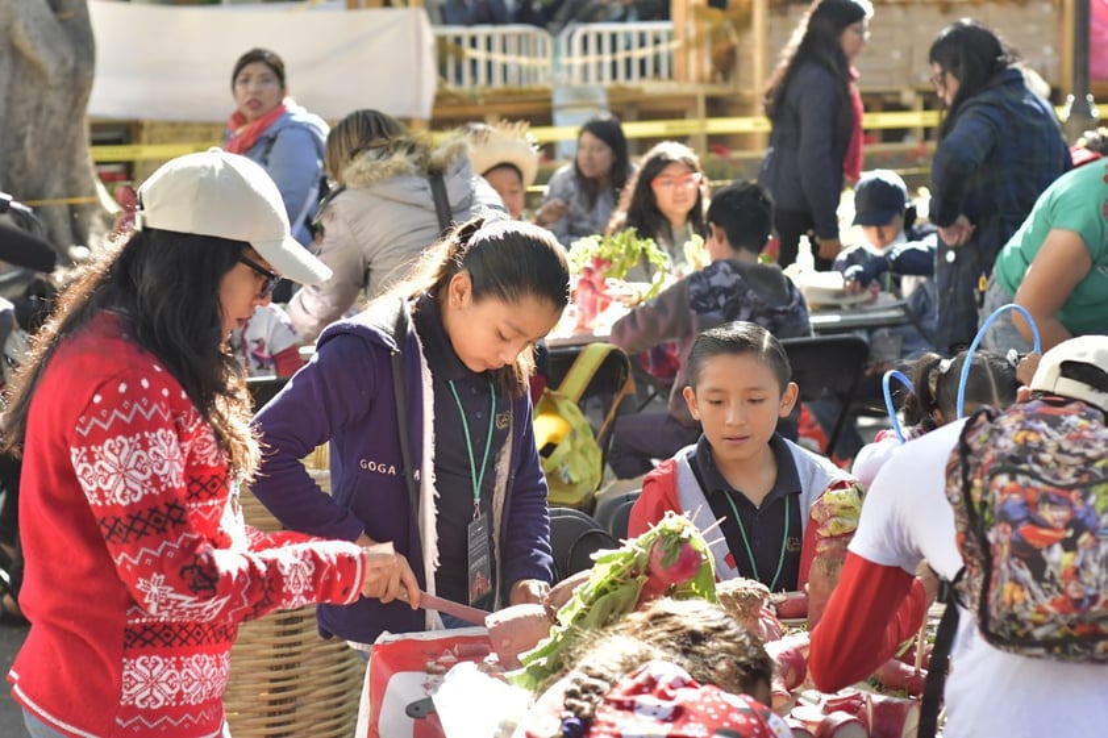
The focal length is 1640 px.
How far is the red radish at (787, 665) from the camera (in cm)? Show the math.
Edge pixels: (788, 635), (788, 690)
Real size ≈ 9.4 cm
Apparent size = 690 − 635 = 55 px
Depth = focal length × real size ÷ apparent size = 1640 × 9.4 ÷ 55 = 280.3 cm
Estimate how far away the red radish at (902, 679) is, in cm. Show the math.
Edge pixels: (874, 673), (923, 690)
Real size ≈ 8.9 cm
Apparent size = √((923 − 874)² + (690 − 673)²) = 52 px
Depth = focal length × real size ÷ apparent size = 1640 × 8.9 ÷ 52 = 280.7 cm
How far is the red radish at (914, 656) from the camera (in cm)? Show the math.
Edge pixels: (895, 655), (928, 664)
Real size ≈ 6.1 cm
Apparent size = √((928 − 895)² + (664 − 655)²) = 34 px
Depth = focal length × real size ÷ apparent size = 1640 × 6.1 ÷ 34 = 294.2 cm
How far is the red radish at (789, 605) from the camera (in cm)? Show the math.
Edge pixels: (771, 603), (808, 603)
Real size ≈ 7.1 cm
Apparent size = 808 − 771 = 37 px
Depth = focal length × real size ÷ apparent size = 1640 × 7.1 ÷ 37 = 314.7 cm
